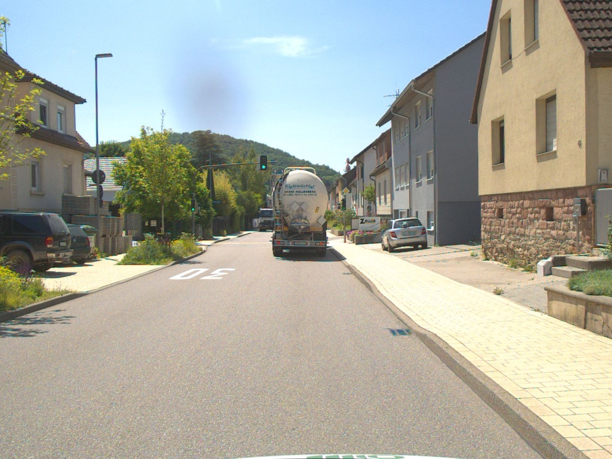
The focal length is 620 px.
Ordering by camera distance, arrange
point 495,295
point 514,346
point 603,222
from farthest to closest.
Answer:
point 603,222, point 495,295, point 514,346

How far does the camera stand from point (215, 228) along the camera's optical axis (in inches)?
2564

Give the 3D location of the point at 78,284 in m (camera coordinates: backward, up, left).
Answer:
(-16.30, -1.35, 5.94)

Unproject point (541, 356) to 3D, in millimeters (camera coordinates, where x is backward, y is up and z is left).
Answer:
(-6500, -1284, -2497)

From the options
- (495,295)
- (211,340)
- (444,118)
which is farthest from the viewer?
(444,118)

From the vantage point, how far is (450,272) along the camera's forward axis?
16.8m

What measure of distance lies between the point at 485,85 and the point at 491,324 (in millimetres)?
13066

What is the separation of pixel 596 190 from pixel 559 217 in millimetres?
1730

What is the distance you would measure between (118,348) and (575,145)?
415 inches

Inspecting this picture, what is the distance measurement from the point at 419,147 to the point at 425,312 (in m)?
22.7

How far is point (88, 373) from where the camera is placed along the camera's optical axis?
21.0 feet

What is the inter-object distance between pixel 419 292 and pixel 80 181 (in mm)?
25222

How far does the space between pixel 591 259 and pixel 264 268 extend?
11.9 metres

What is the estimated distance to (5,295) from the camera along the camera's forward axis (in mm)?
11061

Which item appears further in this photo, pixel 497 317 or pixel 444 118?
pixel 444 118

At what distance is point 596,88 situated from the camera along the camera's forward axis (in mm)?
12919

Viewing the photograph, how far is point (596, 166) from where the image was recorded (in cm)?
1294

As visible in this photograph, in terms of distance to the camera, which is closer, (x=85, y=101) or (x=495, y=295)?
(x=495, y=295)

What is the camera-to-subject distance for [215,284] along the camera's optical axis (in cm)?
1625

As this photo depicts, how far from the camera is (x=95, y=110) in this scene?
1026 inches

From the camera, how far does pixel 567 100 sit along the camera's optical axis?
13793 millimetres

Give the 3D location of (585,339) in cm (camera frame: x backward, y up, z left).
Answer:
(-718, -123, -328)

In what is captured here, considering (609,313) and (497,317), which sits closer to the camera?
(609,313)
